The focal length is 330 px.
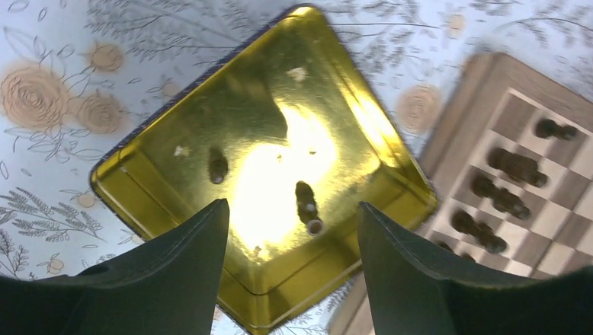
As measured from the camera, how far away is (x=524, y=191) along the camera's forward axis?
0.27 metres

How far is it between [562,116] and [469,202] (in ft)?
0.33

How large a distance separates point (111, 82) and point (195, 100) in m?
0.06

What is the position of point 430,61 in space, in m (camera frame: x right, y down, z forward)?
(0.105, -0.083, 0.254)

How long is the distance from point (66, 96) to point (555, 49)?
0.38m

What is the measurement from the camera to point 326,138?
25.5cm

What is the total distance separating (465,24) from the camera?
0.25 m

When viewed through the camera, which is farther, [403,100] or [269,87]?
[403,100]

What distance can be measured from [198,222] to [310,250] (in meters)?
0.18

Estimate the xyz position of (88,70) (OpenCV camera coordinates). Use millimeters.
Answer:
(-140, -65, 219)

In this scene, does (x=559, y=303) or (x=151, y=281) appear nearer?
(x=559, y=303)

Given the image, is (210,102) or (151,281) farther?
(210,102)

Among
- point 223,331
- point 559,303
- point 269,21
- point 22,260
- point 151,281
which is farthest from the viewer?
point 223,331

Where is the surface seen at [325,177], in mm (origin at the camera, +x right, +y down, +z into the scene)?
(24, 8, 265)

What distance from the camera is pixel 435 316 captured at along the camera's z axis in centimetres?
6.6

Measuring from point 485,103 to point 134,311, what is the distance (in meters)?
0.26

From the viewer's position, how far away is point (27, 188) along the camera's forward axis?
23.5cm

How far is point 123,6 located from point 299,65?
122mm

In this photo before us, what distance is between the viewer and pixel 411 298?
80 mm

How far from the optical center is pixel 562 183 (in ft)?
0.91

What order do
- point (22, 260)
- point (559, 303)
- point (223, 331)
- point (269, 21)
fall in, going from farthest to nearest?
point (223, 331) → point (22, 260) → point (269, 21) → point (559, 303)

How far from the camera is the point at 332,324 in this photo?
0.31 m

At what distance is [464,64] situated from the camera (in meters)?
0.26
